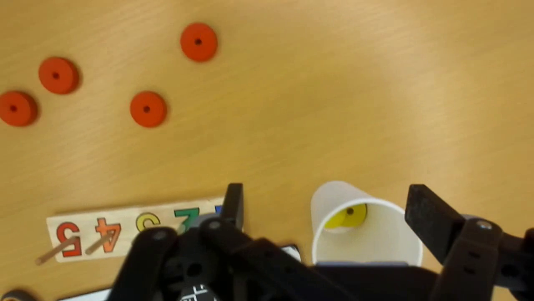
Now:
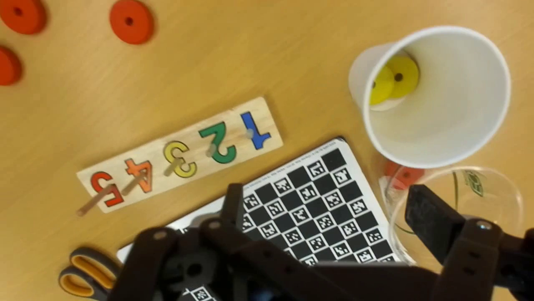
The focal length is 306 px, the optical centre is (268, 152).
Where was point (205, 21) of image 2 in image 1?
[208, 125]
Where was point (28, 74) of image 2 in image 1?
[39, 122]
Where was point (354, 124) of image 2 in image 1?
[307, 238]
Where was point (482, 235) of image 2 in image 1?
on the gripper
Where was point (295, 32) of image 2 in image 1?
[277, 153]
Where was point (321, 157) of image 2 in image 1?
hidden
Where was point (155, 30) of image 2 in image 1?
[165, 120]
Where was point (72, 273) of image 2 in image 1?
out of view
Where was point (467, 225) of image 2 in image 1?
on the gripper
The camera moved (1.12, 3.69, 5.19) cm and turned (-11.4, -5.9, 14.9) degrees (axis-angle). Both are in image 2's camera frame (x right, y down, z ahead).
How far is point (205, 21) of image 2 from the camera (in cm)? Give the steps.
In image 1: (208, 125)
Lens distortion: small
With the camera's turn undone = (208, 125) rotated by (11.4, 5.9, -14.9) degrees = (226, 76)
Parallax in y = 76 - 21 = 55 px
Pixels from centre = 76 - 152 = -76 px
Depth = (focal length · move down - pixels from centre · move ahead) / parallax = (306 · 3.69 - (-76) · 5.19) / 55 = (1129.14 - (-394.44)) / 55 = 1523.58 / 55 = 27.7 cm
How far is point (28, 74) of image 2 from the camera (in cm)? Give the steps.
In image 1: (39, 122)
Lens distortion: small
With the camera's turn undone = (39, 122) rotated by (11.4, 5.9, -14.9) degrees = (73, 118)
Parallax in x = 73 - 28 = 45 px
Pixels from centre = 73 - 268 = -195 px
Depth = (focal length · move right - pixels from centre · move ahead) / parallax = (306 · 1.12 - (-195) · 5.19) / 45 = (342.72 - (-1012.05)) / 45 = 1354.77 / 45 = 30.1 cm
